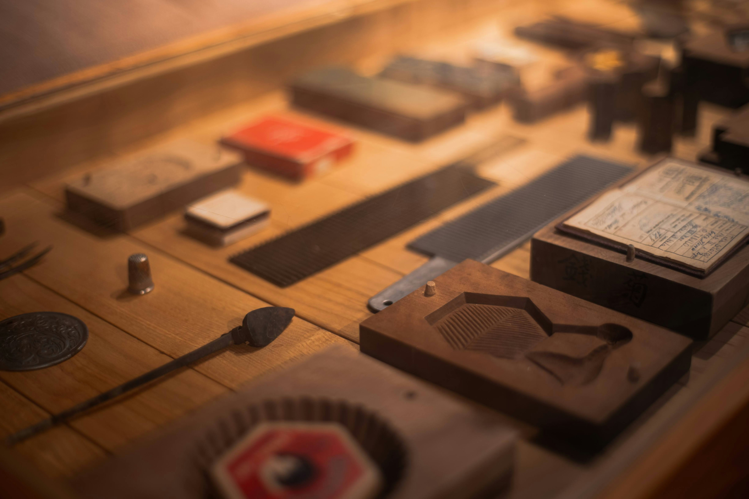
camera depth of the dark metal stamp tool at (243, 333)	0.622 m
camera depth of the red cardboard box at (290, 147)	0.824 m
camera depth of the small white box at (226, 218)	0.728 m
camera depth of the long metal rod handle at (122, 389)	0.589 m
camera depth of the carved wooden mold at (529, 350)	0.579 m
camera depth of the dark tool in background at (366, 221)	0.752 m
